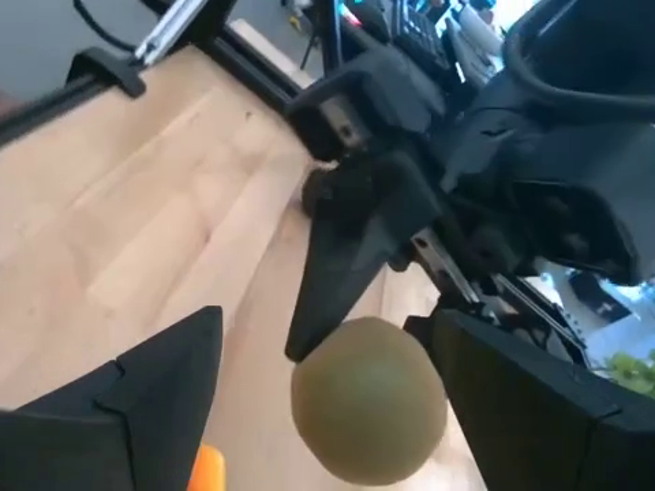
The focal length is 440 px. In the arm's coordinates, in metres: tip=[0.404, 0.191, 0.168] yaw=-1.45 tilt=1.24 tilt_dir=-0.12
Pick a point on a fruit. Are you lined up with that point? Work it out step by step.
Fruit: at (369, 396)
Going straight down, the gripper lands: below the image
Offset right in the image ≈ 0.026 m
Offset up in the image ≈ -0.003 m
Image right, in the arm's axes = (cos(yaw), sin(yaw)) = (cos(-1.45), sin(-1.45)) = (0.121, -0.993)
Image up, in the arm's axes = (-sin(yaw), cos(yaw)) = (0.993, 0.121)
Move = offset right · image right + offset up · image up = 0.026 · (0.121, -0.993) + (-0.003) · (0.993, 0.121) = (0.000, -0.026) m
Target = tip + move = (0.404, 0.191) + (0.000, -0.026) = (0.404, 0.165) m
Distance to move = √(0.000² + (-0.026)²) = 0.026 m
Lined up (within 0.02 m)? 0.026 ≥ 0.02, so no
